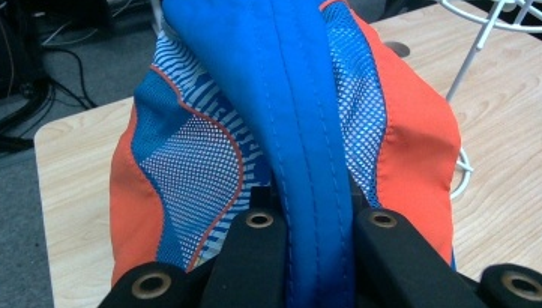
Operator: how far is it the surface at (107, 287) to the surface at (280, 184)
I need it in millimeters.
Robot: 289
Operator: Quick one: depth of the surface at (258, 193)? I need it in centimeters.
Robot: 9.1
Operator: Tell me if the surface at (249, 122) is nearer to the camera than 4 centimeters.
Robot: no
